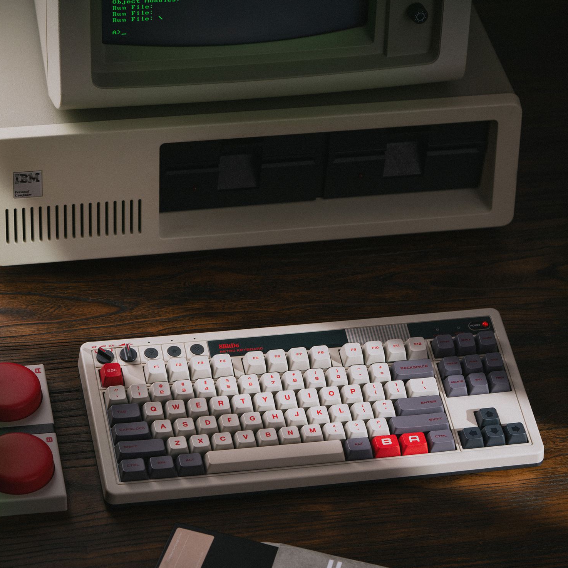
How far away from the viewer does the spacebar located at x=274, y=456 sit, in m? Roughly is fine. 1.46 metres
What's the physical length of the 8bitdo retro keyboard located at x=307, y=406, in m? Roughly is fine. 0.37 metres
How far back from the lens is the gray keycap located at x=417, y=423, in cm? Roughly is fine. 150 centimetres
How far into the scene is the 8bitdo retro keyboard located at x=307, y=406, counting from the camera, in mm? 1508 millimetres
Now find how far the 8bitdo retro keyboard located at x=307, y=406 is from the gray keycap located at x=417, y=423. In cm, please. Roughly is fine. 9 centimetres
